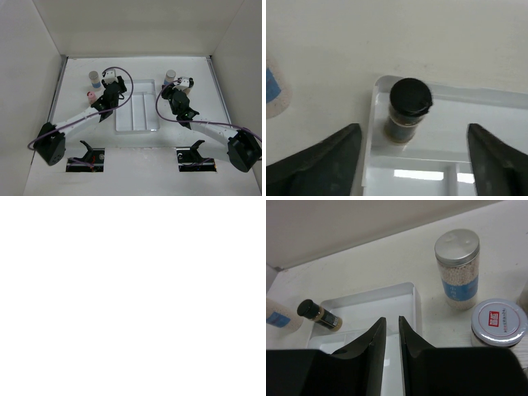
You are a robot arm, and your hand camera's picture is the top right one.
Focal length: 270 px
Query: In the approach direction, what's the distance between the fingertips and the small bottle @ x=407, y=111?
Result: approx. 2.6 in
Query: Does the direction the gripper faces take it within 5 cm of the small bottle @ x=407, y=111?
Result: no
